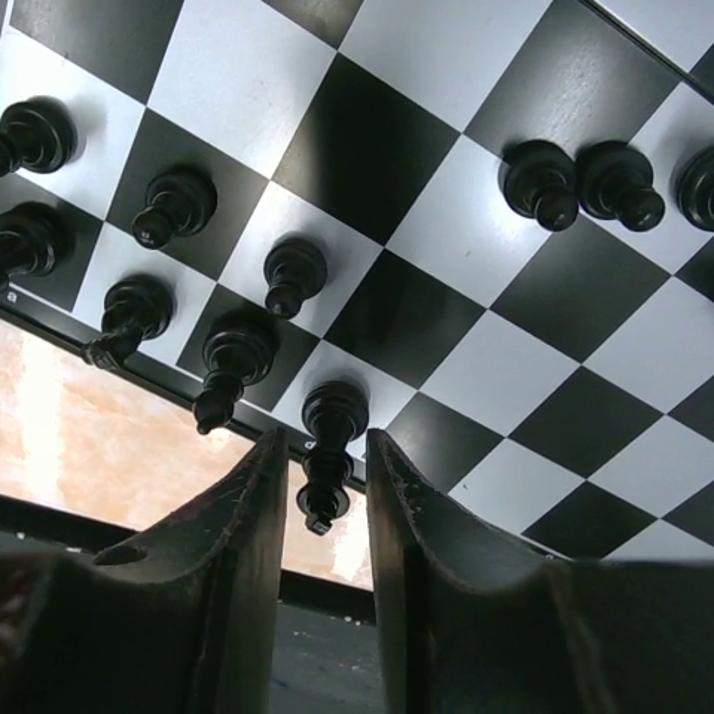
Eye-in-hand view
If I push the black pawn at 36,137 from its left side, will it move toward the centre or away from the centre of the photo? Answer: toward the centre
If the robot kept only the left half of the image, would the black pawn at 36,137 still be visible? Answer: yes
